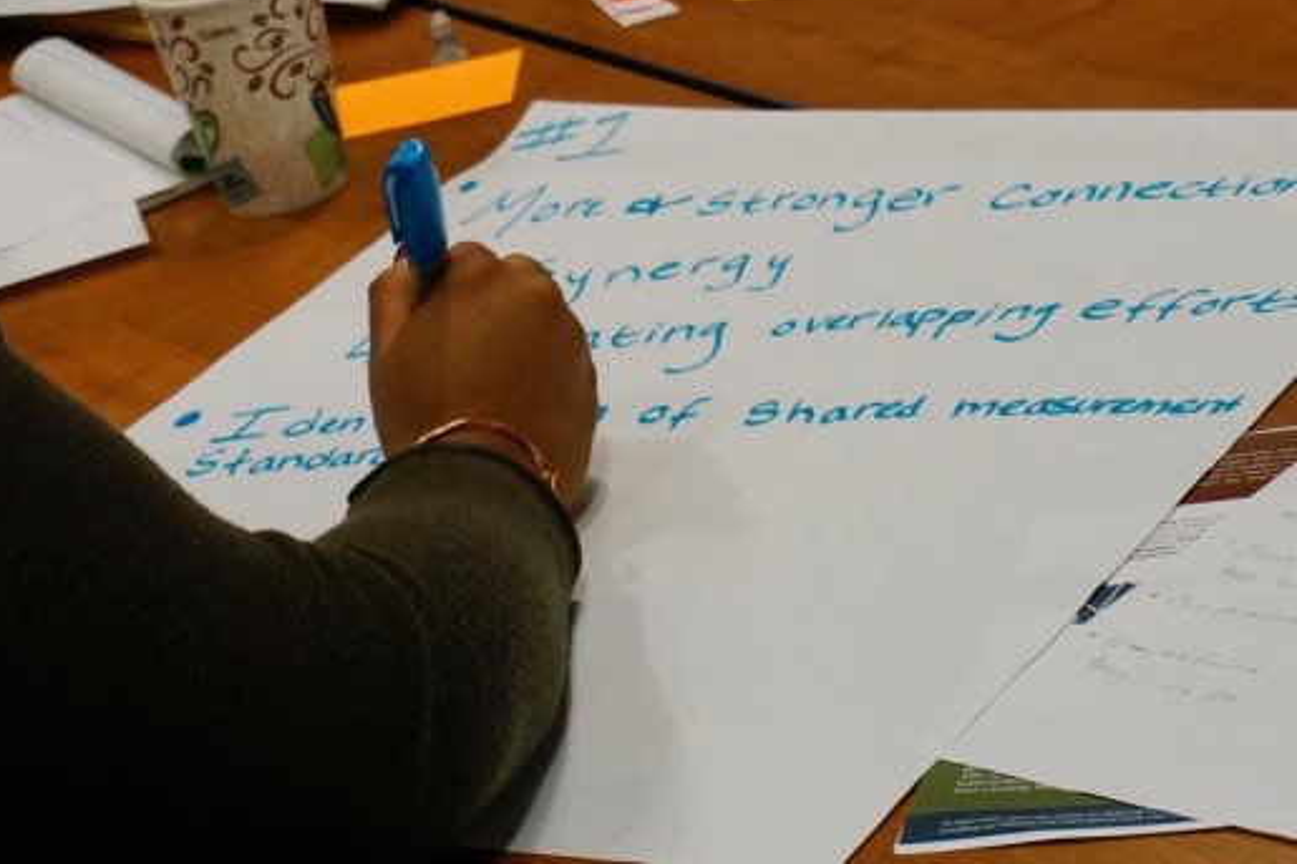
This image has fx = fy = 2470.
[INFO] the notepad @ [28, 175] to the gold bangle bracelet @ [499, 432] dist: 14 inches
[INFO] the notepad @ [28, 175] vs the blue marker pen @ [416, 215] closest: the blue marker pen
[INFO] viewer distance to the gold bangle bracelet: 32 inches
